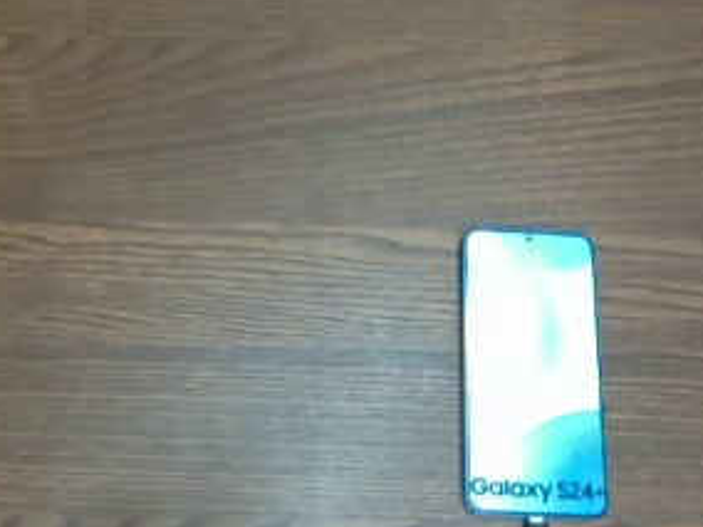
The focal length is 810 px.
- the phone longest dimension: 15.9 cm
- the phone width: 7.4 cm
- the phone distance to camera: 45.5 cm
